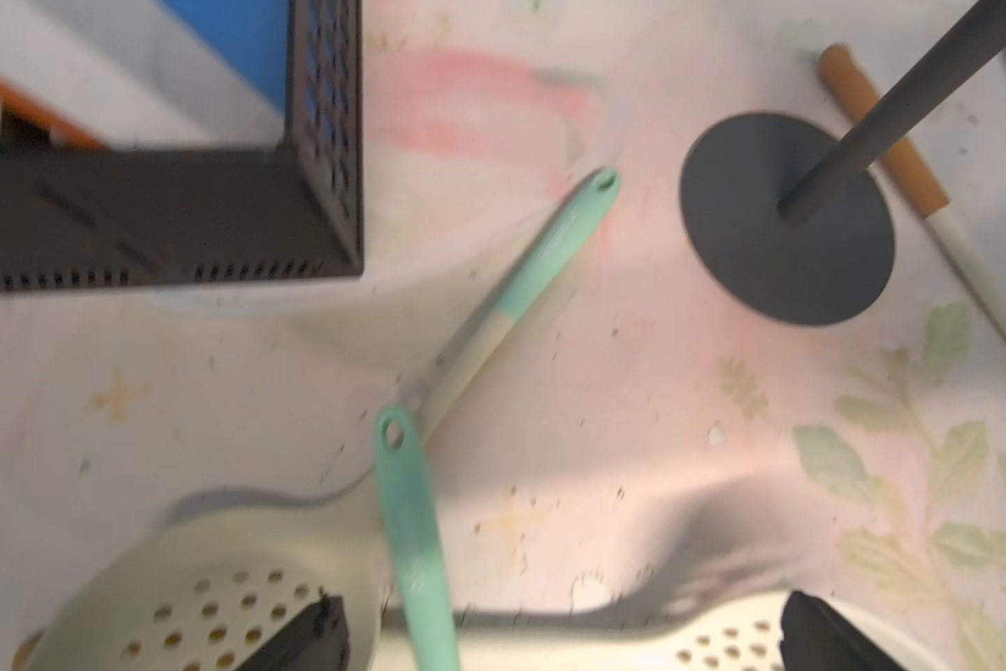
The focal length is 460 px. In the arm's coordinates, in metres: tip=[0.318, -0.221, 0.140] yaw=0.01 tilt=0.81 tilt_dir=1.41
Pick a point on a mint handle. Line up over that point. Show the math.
Mint handle: at (544, 259)
Where the gripper would land: (515, 553)
Gap right in the image: about 0.011 m
Gap up in the image: about 0.136 m
Image right, in the arm's axes = (cos(yaw), sin(yaw)) = (cos(0.01), sin(0.01)) = (1.000, 0.010)
Image up, in the arm's axes = (-sin(yaw), cos(yaw)) = (-0.010, 1.000)
Move = gap right * image right + gap up * image up = 0.011 * (1.000, 0.010) + 0.136 * (-0.010, 1.000) = (0.010, 0.136) m
Goal = tip + move = (0.318, -0.221) + (0.010, 0.136) = (0.328, -0.085) m
Length of the move = sqrt(0.010^2 + 0.136^2) = 0.136 m
Lined up before moving (within 0.02 m)? 0.136 >= 0.02, so no
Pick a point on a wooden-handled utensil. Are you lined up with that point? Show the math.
Wooden-handled utensil: at (913, 176)
Where the gripper would land: (515, 553)
Gap right in the image: about 0.249 m
Gap up in the image: about 0.207 m
Image right, in the arm's axes = (cos(yaw), sin(yaw)) = (cos(0.01), sin(0.01)) = (1.000, 0.010)
Image up, in the arm's axes = (-sin(yaw), cos(yaw)) = (-0.010, 1.000)
Move = gap right * image right + gap up * image up = 0.249 * (1.000, 0.010) + 0.207 * (-0.010, 1.000) = (0.247, 0.209) m
Goal = tip + move = (0.318, -0.221) + (0.247, 0.209) = (0.565, -0.012) m
Length of the move = sqrt(0.247^2 + 0.209^2) = 0.324 m
Lined up (within 0.02 m)? 0.324 >= 0.02, so no
